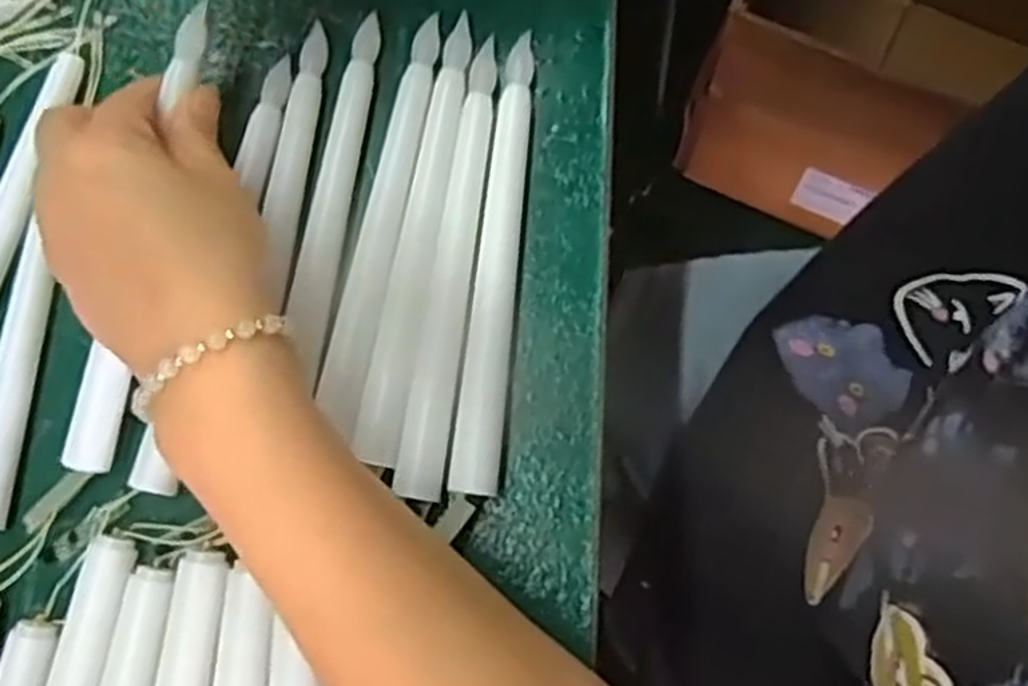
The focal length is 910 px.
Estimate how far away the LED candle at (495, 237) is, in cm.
32.8
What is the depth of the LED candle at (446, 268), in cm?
33.2
